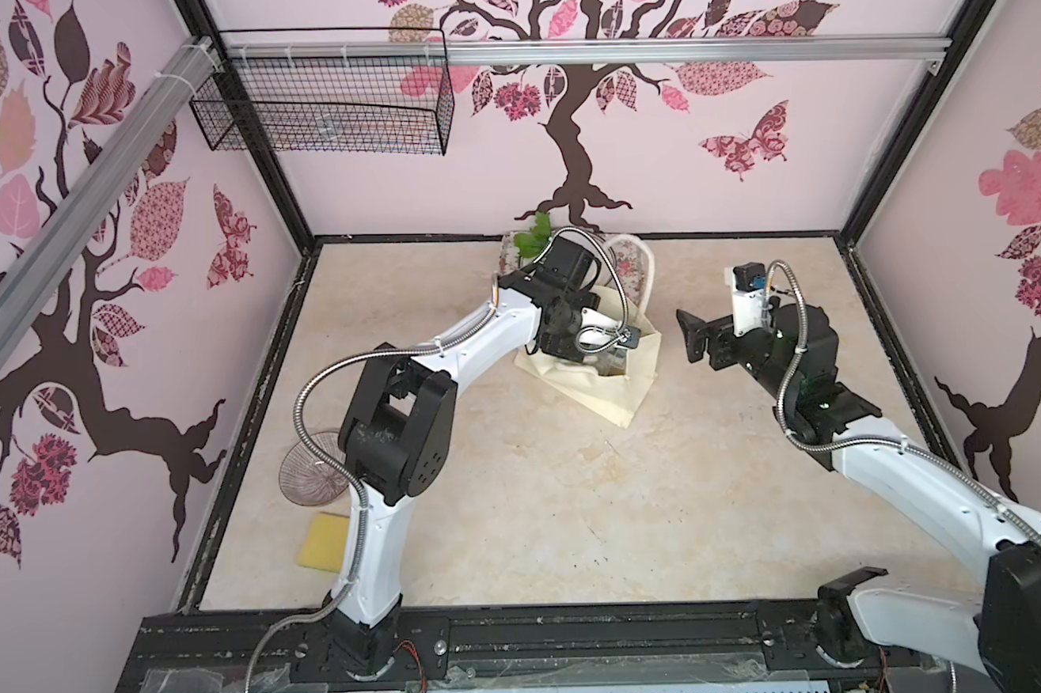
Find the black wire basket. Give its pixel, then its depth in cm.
(354, 90), 108.4 cm
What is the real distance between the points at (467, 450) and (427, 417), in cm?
43.1
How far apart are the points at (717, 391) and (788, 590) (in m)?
0.317
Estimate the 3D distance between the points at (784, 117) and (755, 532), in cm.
73.9
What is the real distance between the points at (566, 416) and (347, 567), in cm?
43.9
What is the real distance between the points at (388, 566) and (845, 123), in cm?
107.8
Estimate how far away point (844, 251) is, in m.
1.234
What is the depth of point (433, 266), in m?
1.194
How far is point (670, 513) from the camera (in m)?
0.869
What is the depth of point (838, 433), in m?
0.590
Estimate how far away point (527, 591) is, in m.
0.798
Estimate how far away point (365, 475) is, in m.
0.575
